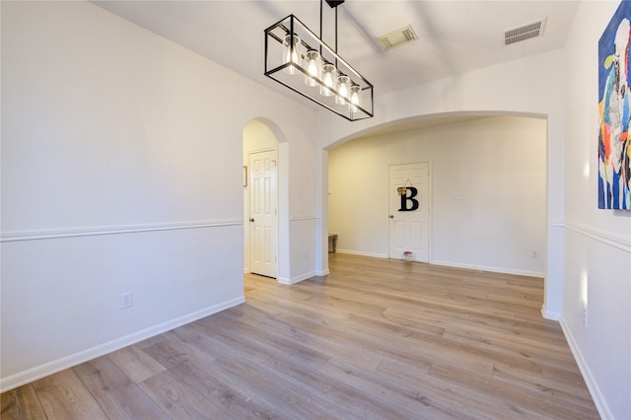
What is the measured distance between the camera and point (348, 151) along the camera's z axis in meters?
6.39

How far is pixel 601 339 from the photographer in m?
1.51

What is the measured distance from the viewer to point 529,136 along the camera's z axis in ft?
14.3

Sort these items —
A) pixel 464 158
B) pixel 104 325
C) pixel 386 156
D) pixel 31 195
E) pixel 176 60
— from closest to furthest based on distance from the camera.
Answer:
pixel 31 195 < pixel 104 325 < pixel 176 60 < pixel 464 158 < pixel 386 156

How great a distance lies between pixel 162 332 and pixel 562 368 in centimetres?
319

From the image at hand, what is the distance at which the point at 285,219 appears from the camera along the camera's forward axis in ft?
12.9

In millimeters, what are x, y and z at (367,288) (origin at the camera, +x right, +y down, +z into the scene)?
(720, 1090, 3738)

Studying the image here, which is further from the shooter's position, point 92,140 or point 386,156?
point 386,156

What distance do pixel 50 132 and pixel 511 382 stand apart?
139 inches

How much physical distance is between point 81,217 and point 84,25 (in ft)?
4.74

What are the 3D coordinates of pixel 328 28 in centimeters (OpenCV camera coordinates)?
(12, -159, 234)

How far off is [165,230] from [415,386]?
2377 mm

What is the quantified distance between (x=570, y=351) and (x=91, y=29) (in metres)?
4.45

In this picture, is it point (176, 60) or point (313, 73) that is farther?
point (176, 60)

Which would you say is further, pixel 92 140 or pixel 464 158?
pixel 464 158

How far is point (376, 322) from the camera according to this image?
2.64 metres

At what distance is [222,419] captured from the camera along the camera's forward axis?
1.46 metres

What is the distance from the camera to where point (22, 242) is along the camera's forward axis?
1761mm

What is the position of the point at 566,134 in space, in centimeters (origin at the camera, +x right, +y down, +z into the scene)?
(235, -71, 252)

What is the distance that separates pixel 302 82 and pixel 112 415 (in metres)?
3.45

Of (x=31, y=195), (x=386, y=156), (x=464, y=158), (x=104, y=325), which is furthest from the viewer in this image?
(x=386, y=156)

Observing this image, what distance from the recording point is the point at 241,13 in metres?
2.17

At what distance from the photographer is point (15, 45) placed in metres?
1.73
